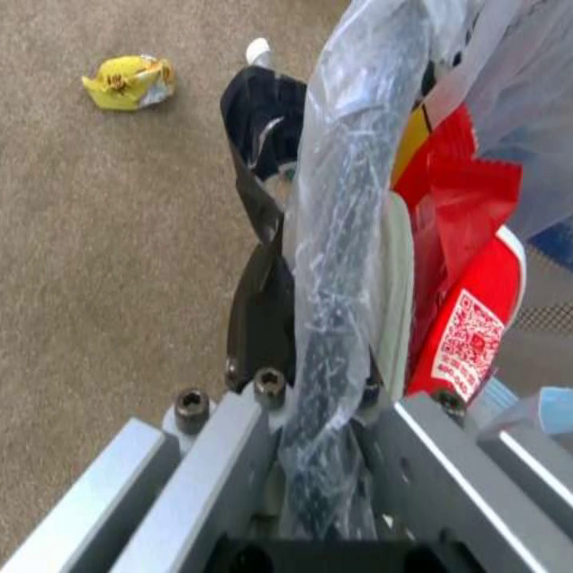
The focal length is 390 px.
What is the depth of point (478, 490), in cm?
6.7
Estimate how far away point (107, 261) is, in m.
0.385
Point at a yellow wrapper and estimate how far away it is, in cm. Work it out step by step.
Location: (129, 82)
Opposite edges: (88, 91), (174, 74)
Span in pixels = sqrt((174 - 88)**2 + (91 - 74)**2) = 88 px
Actual span ~ 9.4 cm
Depth = focal length * actual span / span in pixels = 390 * 9.4 / 88 = 41.7 cm
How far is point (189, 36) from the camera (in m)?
0.506
